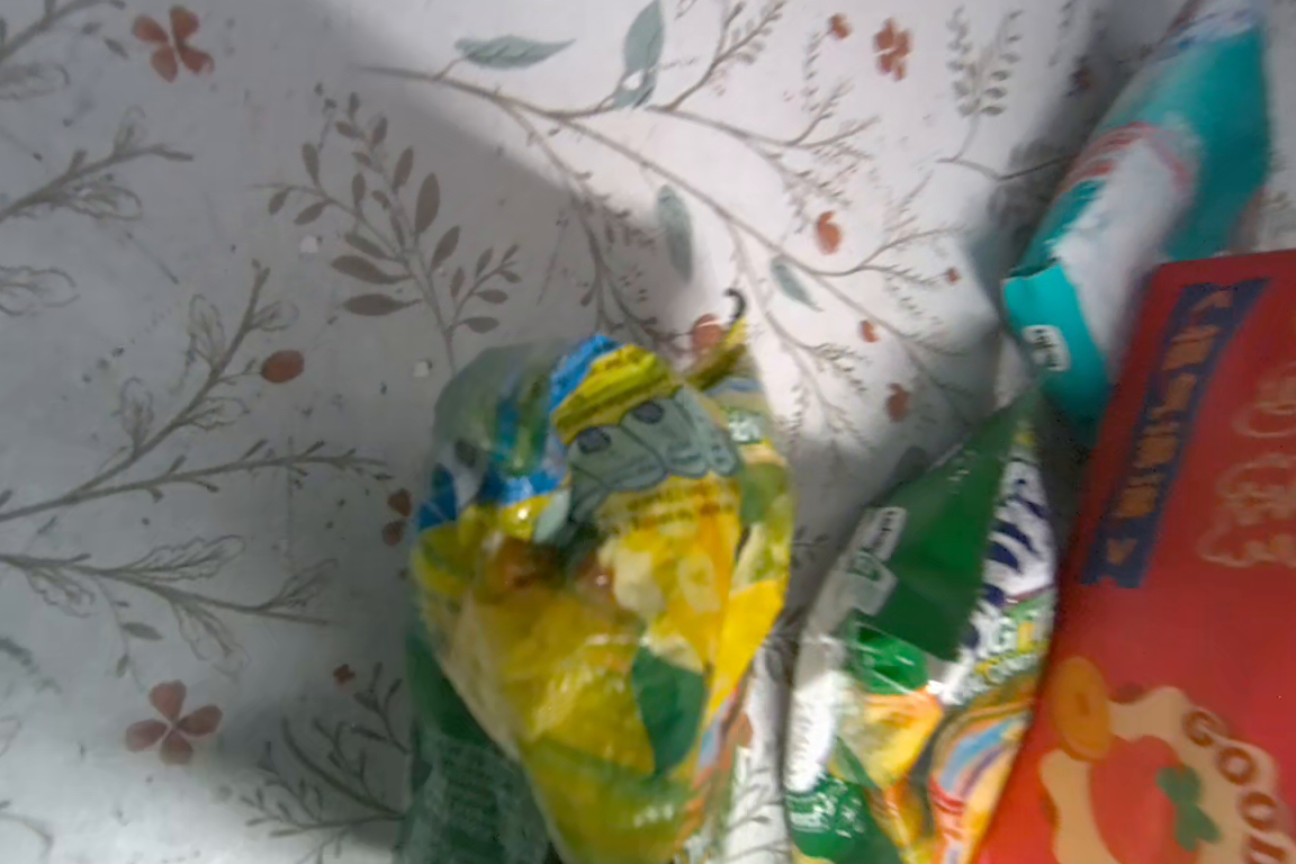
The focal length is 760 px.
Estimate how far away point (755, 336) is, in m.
0.207
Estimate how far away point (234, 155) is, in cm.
14.0
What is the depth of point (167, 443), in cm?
13.7
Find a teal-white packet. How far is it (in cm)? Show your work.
Pixel: (1145, 190)
Opposite edges: (1036, 368), (1266, 36)
Apparent size = sqrt((1266 - 1036)**2 + (368 - 36)**2) = 404 px
Actual size ~ 13.6 cm
Distance from the camera = focal length * actual size / apparent size = 760 * 13.6 / 404 = 25.6 cm
